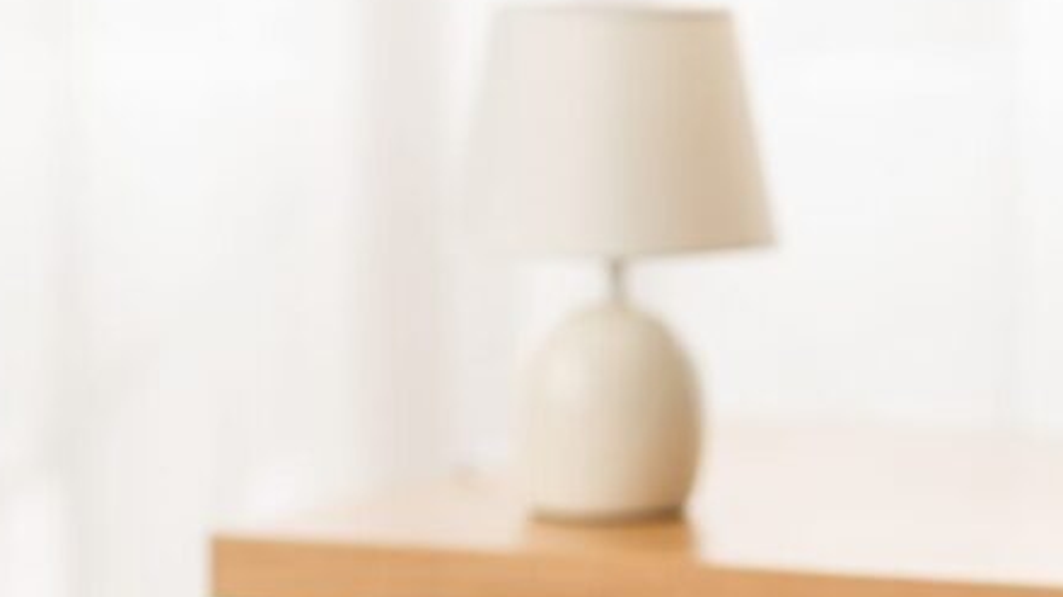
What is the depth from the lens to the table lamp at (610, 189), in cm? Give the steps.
Opposite edges: (590, 0), (665, 522)
Real span across the line of sight: about 27.3 cm
Span in the image = sqrt((665 - 590)^2 + (522 - 0)^2) = 527 px
Focal length: about 6430 px
Distance from the camera = focal length * real span / span in the image = 6430 * 27.3 / 527 = 333.1 cm
